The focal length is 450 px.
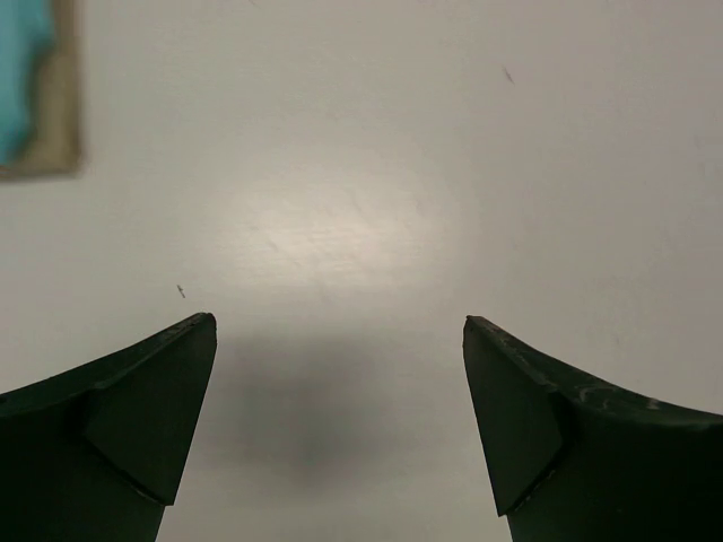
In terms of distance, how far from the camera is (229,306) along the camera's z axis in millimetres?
275

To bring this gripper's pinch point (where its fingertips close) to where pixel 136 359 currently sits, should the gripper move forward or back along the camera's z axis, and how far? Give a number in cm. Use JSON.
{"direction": "back", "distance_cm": 4.8}

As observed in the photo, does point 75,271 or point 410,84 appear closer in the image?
point 75,271

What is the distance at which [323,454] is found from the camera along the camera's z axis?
0.918 feet

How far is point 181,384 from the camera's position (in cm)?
12.2

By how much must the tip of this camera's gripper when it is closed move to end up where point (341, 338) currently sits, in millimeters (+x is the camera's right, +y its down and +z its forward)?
(-2, 23, 134)

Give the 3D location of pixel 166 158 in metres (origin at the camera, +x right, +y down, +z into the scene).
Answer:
(-0.115, -0.072, 0.272)

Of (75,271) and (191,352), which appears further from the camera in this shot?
(75,271)

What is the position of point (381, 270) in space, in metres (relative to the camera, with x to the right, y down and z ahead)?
(0.018, -0.003, 0.288)

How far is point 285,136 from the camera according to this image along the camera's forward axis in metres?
0.282

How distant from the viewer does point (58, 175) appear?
0.865 ft

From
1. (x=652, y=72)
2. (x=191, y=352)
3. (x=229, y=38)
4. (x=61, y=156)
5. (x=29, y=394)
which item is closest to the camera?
(x=29, y=394)

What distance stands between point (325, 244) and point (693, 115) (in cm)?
28.5

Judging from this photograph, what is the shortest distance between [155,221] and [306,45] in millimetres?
148

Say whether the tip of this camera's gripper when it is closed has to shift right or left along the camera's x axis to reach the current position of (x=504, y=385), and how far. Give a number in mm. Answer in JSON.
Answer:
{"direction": "right", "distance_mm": 42}

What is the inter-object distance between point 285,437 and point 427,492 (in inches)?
3.95

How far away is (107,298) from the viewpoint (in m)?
0.266

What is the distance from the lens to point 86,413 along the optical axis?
0.080 m

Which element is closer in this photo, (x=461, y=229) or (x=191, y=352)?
(x=191, y=352)

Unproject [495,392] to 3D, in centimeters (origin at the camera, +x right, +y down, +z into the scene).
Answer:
(3.7, 3.0, 11.4)

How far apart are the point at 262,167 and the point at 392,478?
21.6cm

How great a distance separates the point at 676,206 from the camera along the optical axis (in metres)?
0.317

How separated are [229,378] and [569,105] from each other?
0.295 metres

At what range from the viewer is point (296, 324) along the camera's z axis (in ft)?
0.918

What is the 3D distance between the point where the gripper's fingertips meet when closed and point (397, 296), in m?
0.143

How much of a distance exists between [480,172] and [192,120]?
18.9cm

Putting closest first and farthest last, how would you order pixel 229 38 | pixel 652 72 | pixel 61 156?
pixel 61 156 < pixel 229 38 < pixel 652 72
